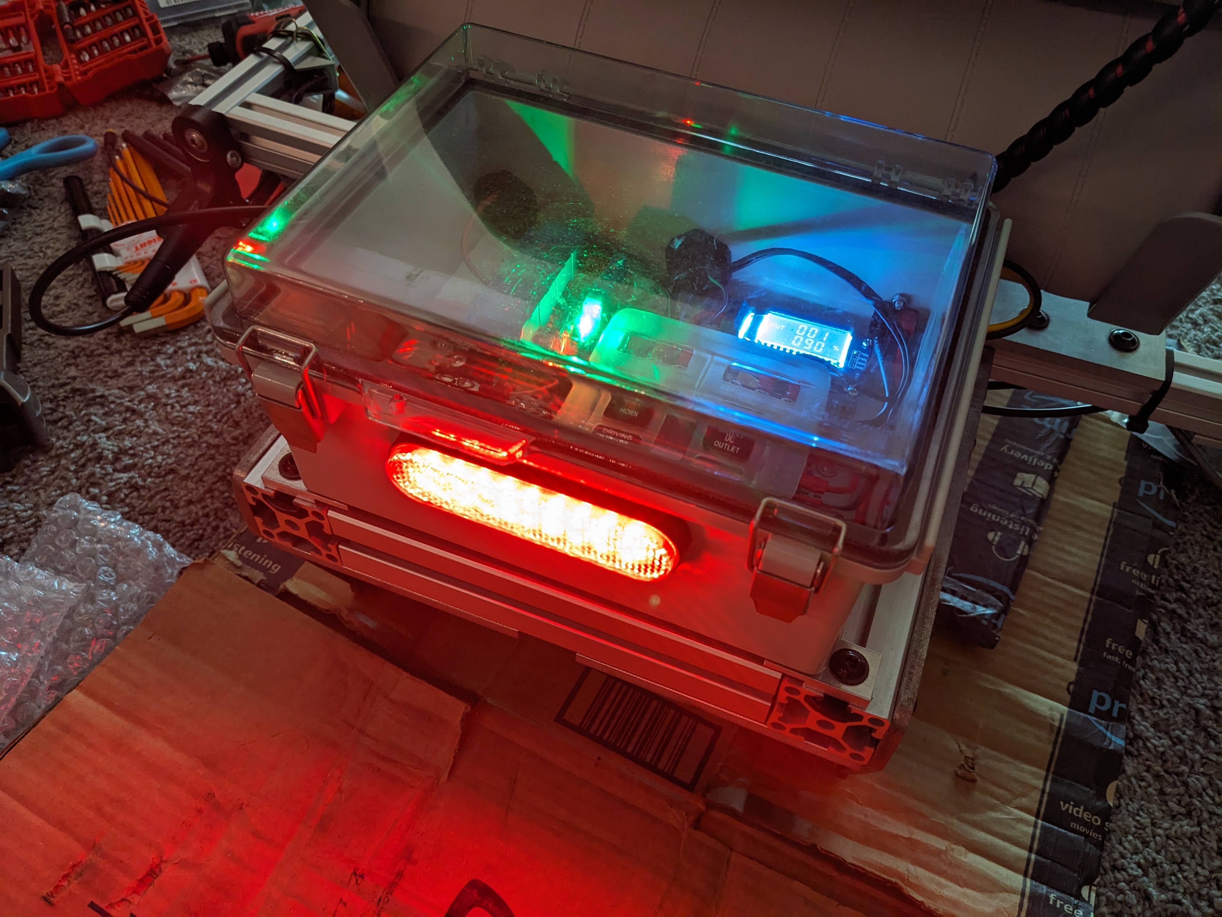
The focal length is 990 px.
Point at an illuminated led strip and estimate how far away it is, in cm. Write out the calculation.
Position in the image: (533, 514)
Edges: (386, 462), (675, 562)
Span in pixels = √((675 − 386)² + (562 − 462)²) = 306 px
True span ≈ 14.5 cm
Distance from the camera = focal length × true span ÷ span in pixels = 990 × 14.5 ÷ 306 = 46.9 cm
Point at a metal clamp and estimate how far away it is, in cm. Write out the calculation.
Position in the image: (285, 385)
Edges: (258, 325), (314, 449)
Span in pixels = √((314 − 258)² + (449 − 325)²) = 136 px
True span ≈ 6.3 cm
Distance from the camera = focal length × true span ÷ span in pixels = 990 × 6.3 ÷ 136 = 45.9 cm
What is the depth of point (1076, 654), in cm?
69.3
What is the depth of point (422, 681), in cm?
58.9
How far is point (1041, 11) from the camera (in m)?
0.532
